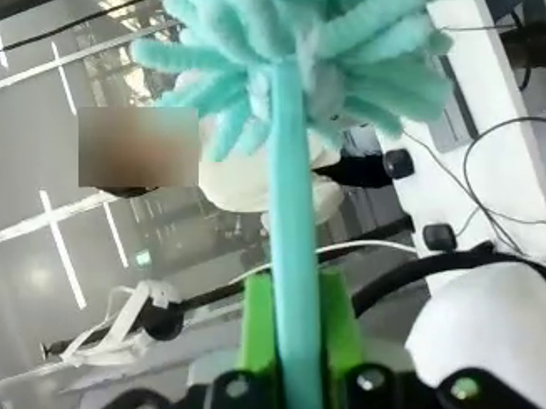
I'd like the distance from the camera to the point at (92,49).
The camera is 248.8 cm from the point at (92,49).

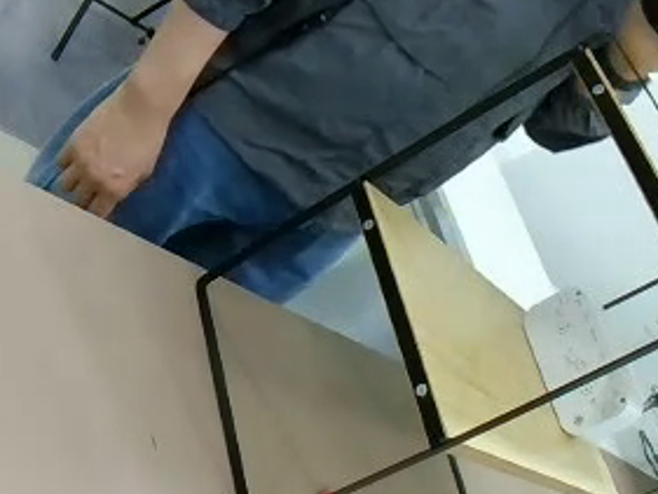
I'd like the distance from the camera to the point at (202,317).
The camera is 64.4 cm from the point at (202,317).

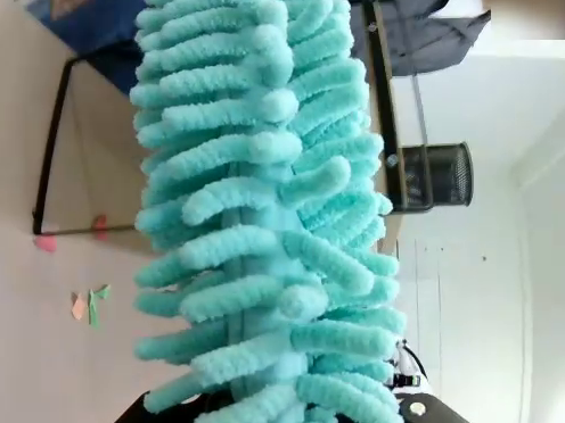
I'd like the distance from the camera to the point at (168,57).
The camera is 10.2 cm from the point at (168,57).

